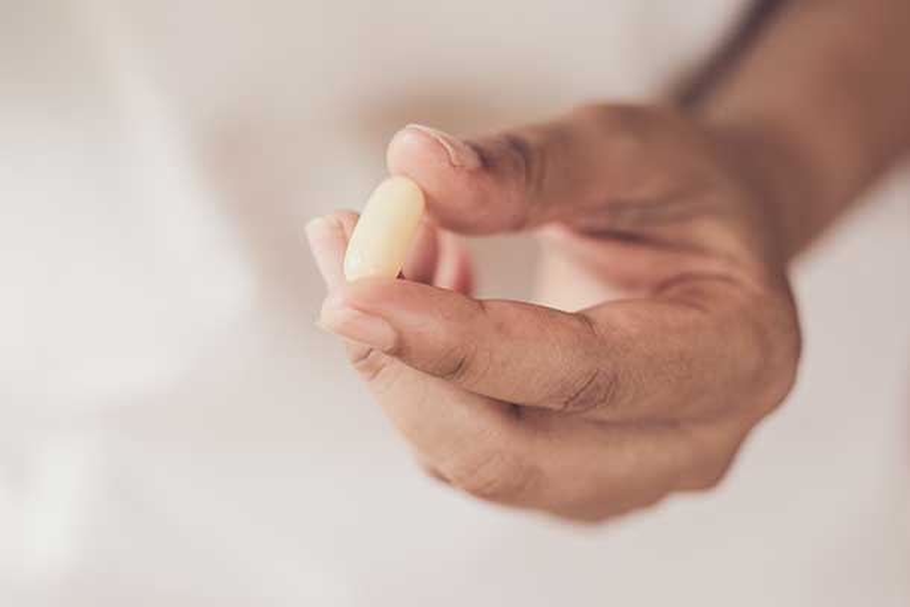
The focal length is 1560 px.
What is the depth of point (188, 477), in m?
0.363
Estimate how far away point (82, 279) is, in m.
0.337
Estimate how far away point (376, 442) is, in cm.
39.0
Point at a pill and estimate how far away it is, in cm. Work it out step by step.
Pixel: (385, 230)
Edge pixels: (351, 281), (410, 181)
Apparent size = sqrt((410 - 351)**2 + (281 - 181)**2) = 116 px
Real size ~ 2.0 cm
Distance from the camera = focal length * real size / apparent size = 1560 * 2.0 / 116 = 26.9 cm
